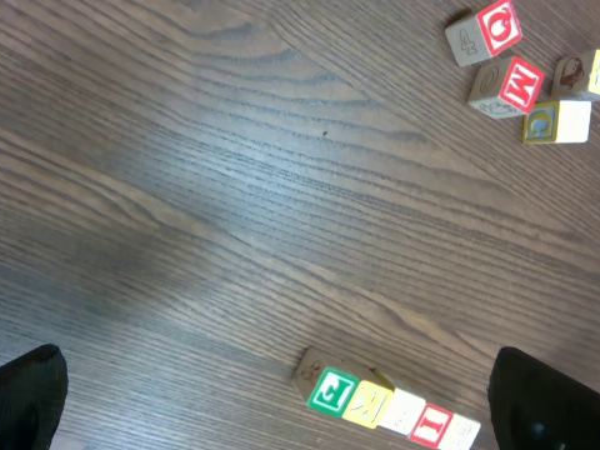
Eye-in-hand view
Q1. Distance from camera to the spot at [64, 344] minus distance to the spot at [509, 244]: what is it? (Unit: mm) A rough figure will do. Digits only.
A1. -111

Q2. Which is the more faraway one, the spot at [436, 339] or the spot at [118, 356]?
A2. spot at [436, 339]

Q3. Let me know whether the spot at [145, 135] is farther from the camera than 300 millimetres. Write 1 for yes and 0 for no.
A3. 0

